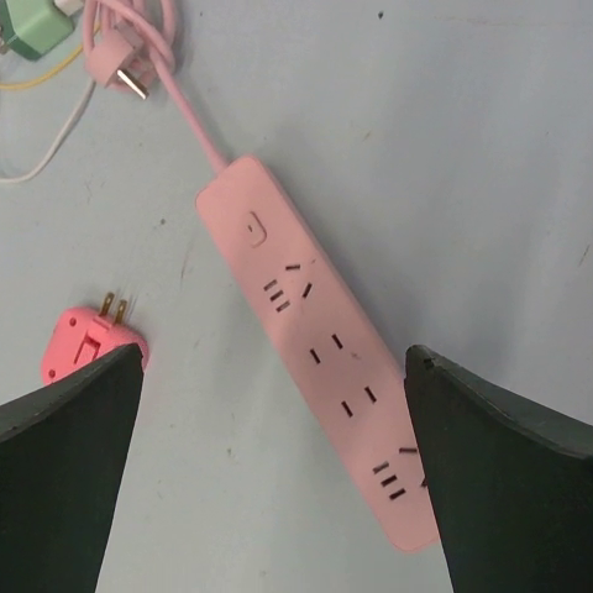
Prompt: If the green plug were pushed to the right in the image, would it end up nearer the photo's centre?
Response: Yes

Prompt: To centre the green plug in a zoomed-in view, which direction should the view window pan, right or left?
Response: Left

